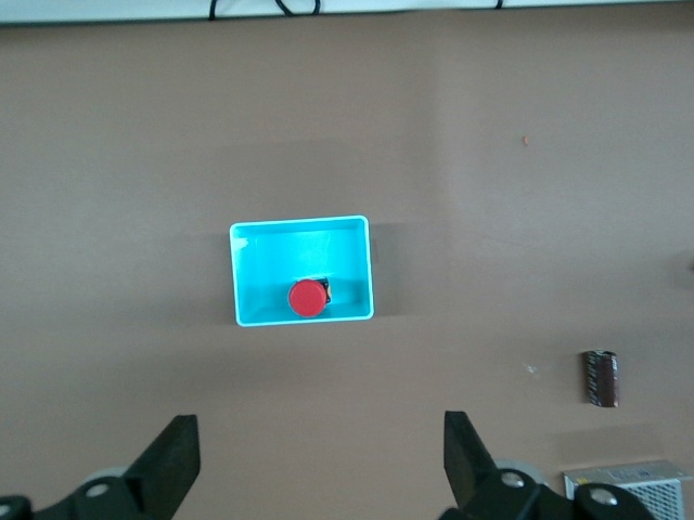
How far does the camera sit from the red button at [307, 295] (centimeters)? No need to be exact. approx. 43 cm
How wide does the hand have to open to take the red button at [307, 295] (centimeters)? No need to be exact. approx. 4 cm
